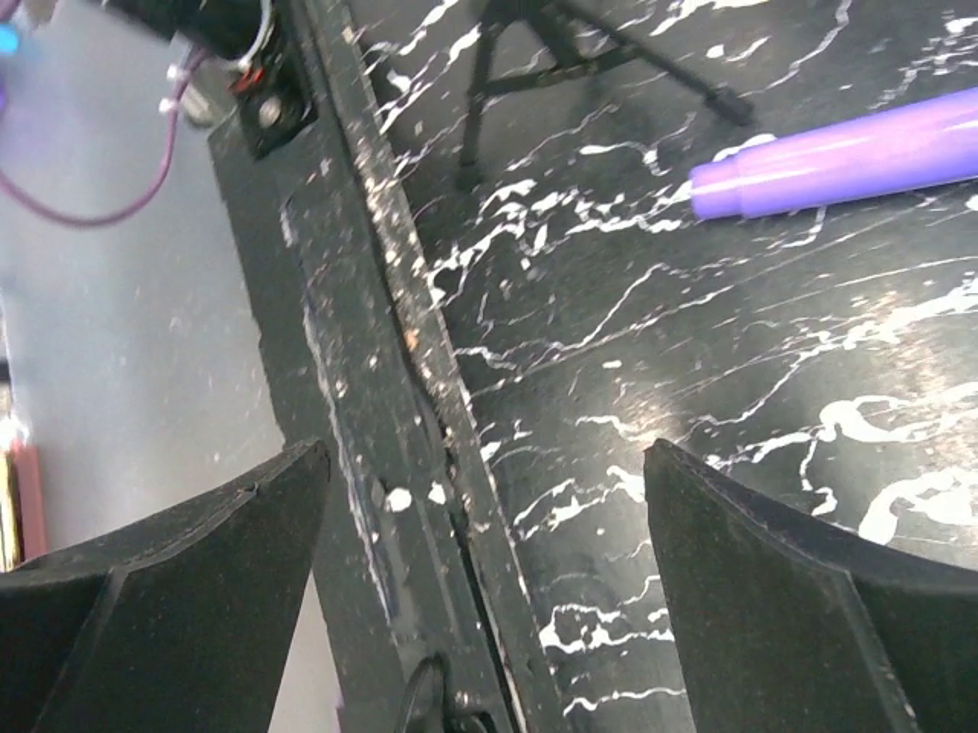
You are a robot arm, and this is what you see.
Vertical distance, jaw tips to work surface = 0.174 m
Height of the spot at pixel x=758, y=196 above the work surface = 0.026 m
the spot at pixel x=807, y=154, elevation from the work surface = 0.030 m
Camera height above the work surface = 0.304 m
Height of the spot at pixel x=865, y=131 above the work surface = 0.030 m
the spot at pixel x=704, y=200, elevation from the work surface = 0.024 m
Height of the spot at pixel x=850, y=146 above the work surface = 0.030 m
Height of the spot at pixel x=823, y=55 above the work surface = 0.000 m
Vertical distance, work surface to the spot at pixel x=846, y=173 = 0.028 m
